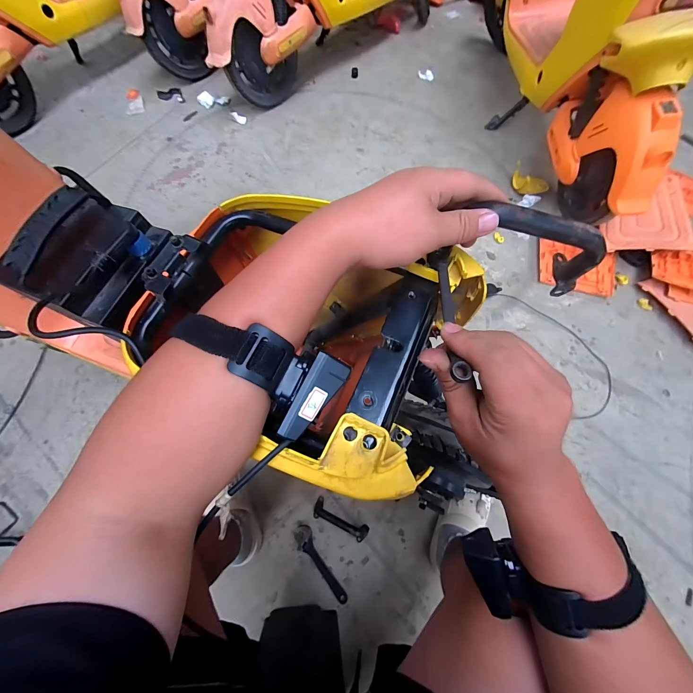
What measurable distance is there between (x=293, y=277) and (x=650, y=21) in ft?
3.913

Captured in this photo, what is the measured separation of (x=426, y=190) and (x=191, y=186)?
139.7 centimetres

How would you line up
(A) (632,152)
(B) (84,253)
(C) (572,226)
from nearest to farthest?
(C) (572,226) → (B) (84,253) → (A) (632,152)

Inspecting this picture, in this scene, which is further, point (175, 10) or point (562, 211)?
point (175, 10)

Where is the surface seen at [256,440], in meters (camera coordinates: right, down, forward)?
(-0.065, 0.068, 0.216)

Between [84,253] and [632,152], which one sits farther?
[632,152]

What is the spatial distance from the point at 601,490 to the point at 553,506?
2.763 ft

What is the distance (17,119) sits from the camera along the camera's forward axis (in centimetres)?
148.5

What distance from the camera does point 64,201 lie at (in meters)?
0.374

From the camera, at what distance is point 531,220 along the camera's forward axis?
0.240 metres

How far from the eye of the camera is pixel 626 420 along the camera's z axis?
0.884 metres

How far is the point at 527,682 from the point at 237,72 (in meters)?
1.912

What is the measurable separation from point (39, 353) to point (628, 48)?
6.107 ft

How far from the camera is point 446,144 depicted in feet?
4.510

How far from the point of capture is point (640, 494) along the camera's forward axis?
81.3cm

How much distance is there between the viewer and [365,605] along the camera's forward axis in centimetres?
71.1

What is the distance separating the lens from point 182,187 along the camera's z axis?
1267 millimetres

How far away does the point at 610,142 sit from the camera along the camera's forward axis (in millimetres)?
882

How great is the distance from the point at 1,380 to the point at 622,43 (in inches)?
78.18

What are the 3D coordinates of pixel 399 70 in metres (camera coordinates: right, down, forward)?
(0.279, -1.459, 1.589)

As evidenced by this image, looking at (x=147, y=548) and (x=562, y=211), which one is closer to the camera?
(x=147, y=548)

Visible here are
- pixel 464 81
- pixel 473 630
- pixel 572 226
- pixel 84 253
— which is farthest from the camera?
pixel 464 81

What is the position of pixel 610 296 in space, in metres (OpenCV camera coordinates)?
(0.908, -0.172, 1.033)
